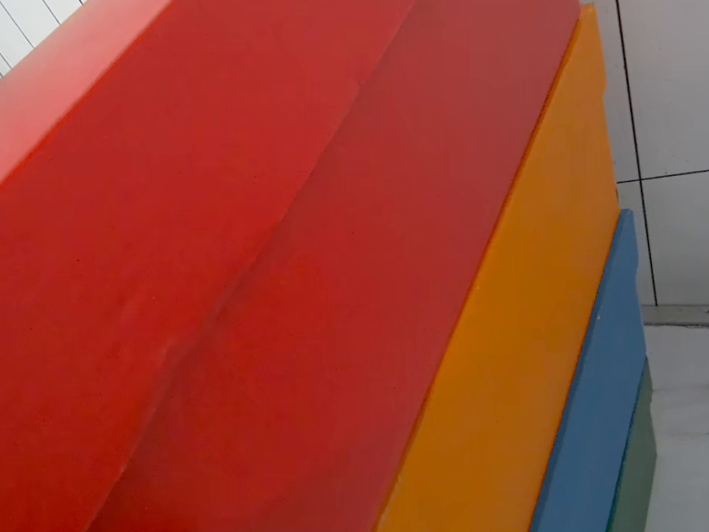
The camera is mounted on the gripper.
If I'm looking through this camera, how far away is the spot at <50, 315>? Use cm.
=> 6.3 centimeters
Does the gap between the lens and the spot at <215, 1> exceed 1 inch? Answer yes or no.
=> yes
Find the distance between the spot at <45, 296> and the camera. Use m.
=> 0.063 meters
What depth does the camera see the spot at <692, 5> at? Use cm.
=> 42.1 centimeters
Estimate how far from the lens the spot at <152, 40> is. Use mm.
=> 78 millimeters
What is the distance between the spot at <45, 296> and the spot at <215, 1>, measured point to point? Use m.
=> 0.055 meters
